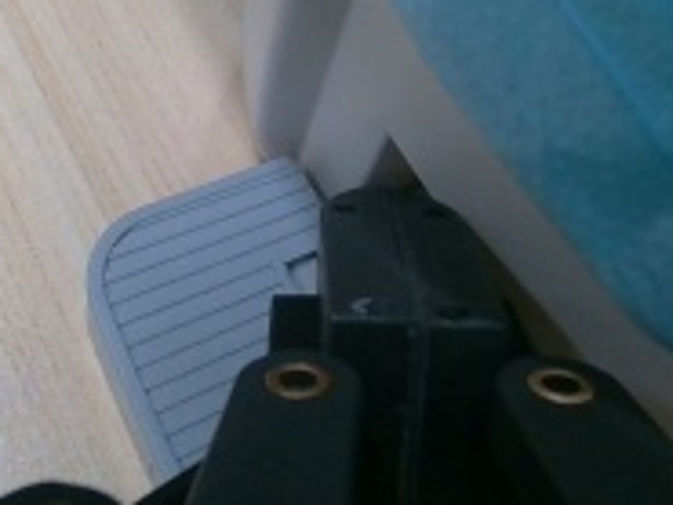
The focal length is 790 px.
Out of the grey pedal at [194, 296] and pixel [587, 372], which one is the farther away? grey pedal at [194, 296]
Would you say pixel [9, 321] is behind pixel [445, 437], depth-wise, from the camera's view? yes
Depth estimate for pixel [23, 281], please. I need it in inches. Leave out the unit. 4.4
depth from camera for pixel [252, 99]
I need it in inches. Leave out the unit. 5.0
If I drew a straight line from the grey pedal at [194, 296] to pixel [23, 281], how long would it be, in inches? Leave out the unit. 1.0
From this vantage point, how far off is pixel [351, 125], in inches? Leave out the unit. 3.6
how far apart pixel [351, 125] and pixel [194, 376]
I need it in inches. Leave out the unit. 1.5
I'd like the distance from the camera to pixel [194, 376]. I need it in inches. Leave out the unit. 4.0
